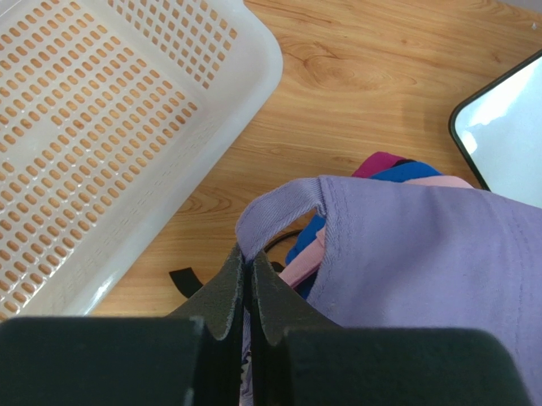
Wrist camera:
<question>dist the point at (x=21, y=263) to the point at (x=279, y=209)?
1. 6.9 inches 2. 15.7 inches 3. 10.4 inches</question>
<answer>3. 10.4 inches</answer>
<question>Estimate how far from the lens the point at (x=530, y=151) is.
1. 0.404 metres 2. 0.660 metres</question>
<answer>1. 0.404 metres</answer>
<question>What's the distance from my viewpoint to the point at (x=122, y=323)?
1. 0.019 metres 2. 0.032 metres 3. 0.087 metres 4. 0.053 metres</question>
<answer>2. 0.032 metres</answer>
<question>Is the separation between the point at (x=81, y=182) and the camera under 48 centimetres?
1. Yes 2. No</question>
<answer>1. Yes</answer>
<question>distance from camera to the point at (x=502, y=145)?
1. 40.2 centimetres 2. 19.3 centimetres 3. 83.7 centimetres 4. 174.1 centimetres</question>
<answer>1. 40.2 centimetres</answer>
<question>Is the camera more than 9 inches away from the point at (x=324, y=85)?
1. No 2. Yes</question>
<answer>2. Yes</answer>
